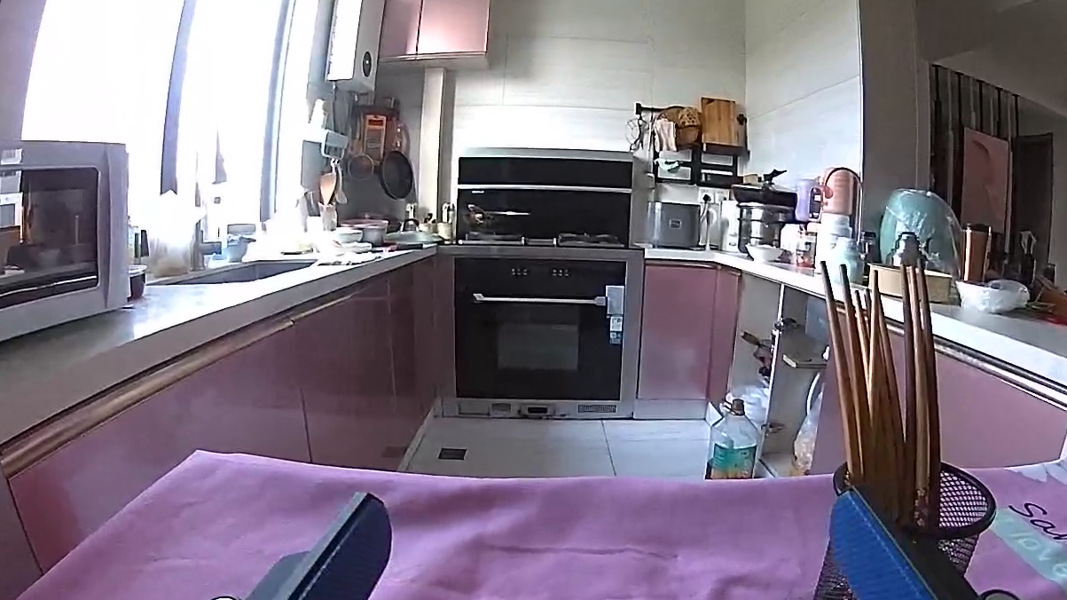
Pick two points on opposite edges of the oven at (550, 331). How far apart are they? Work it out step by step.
True size ~ 83.2 cm
Opposite edges: (453, 328), (638, 335)
Size in the image = sqrt((638 - 453)**2 + (335 - 328)**2) = 185 px
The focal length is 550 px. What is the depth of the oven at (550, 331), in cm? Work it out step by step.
Distance = focal length * true size / size in the image = 550 * 83.2 / 185 = 247.4 cm
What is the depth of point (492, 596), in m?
0.305
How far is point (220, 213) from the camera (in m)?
1.259
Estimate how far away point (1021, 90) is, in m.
2.901
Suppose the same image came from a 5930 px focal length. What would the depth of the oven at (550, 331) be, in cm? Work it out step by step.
Distance = focal length * true size / size in the image = 5930 * 83.2 / 185 = 2666.9 cm
